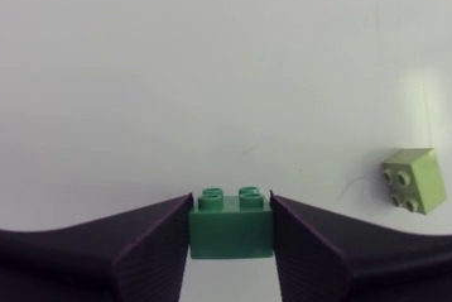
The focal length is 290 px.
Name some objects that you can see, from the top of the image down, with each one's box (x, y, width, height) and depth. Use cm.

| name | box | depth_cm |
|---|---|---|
| teal toy block | [383, 149, 64, 66] | 12.2 |
| teal toy block | [188, 187, 85, 72] | 10.0 |

